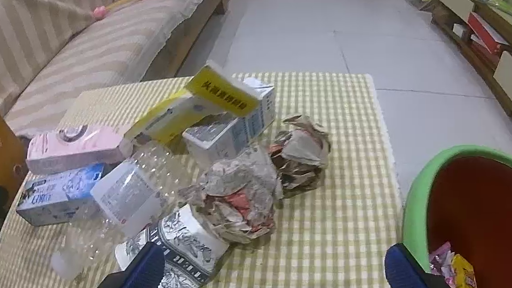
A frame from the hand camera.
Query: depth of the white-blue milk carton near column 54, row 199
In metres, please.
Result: ~0.238 m
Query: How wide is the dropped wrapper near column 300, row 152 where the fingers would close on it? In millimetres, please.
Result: ~50 mm
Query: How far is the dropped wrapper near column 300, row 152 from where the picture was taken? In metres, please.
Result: ~0.221 m
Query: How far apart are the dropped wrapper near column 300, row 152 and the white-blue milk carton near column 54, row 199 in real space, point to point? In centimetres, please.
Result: ~27.8 cm
